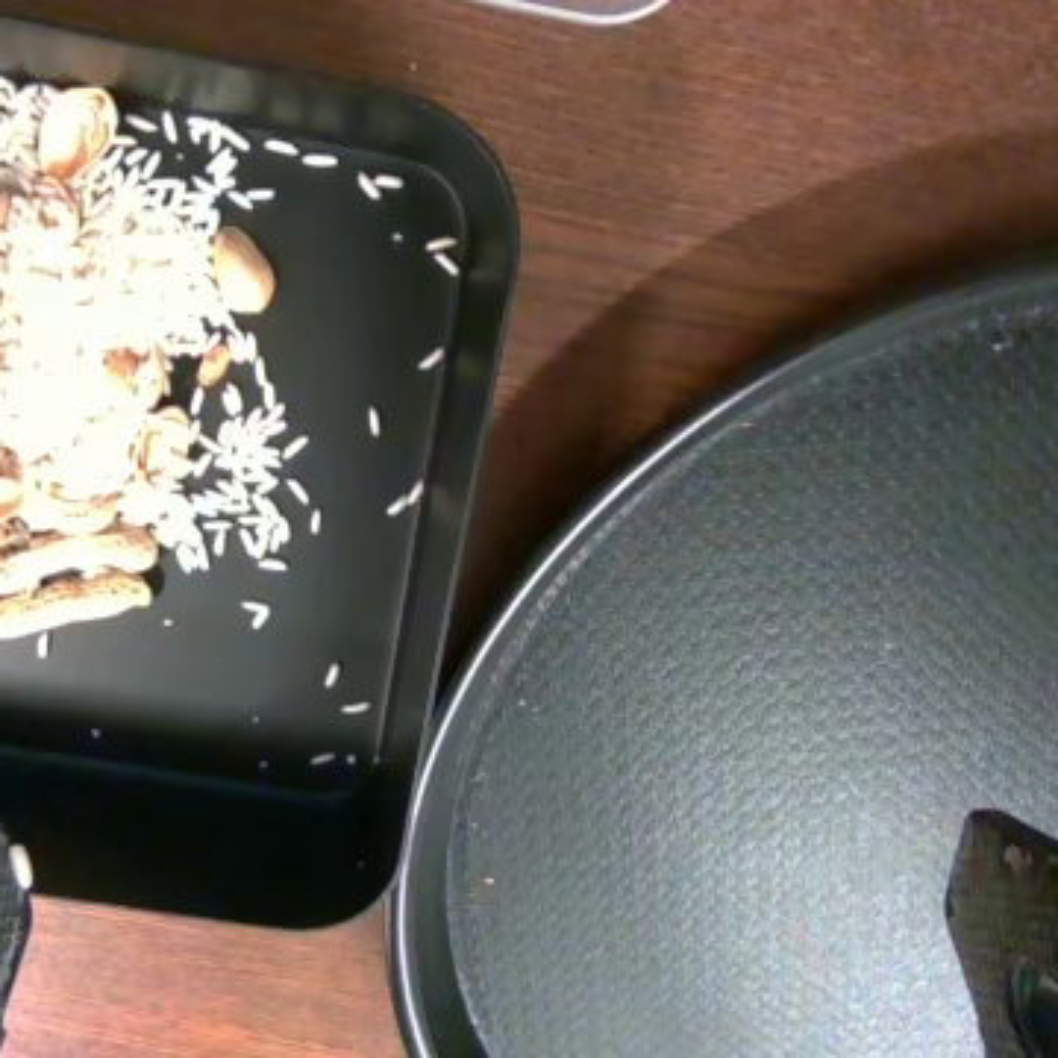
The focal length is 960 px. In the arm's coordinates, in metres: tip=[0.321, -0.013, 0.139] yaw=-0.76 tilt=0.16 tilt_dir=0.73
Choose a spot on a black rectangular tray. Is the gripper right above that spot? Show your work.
Black rectangular tray: at (171, 762)
Going straight down, the gripper lands at: (485, 489)
Error right in the picture: about -0.085 m
Error up in the picture: about -0.077 m
Picture right, in the arm's axes = (cos(yaw), sin(yaw)) = (cos(-0.76), sin(-0.76)) = (0.725, -0.689)
Picture up, in the arm's axes = (-sin(yaw), cos(yaw)) = (0.689, 0.725)
Move = error right * picture right + error up * picture up = -0.085 * (0.725, -0.689) + (-0.077) * (0.689, 0.725) = (-0.115, 0.003) m
New position = tip + move = (0.321, -0.013) + (-0.115, 0.003) = (0.206, -0.010) m
Length of the move = sqrt((-0.115)^2 + 0.003^2) = 0.115 m
Lined up (within 0.02 m)? 0.115 >= 0.02, so no
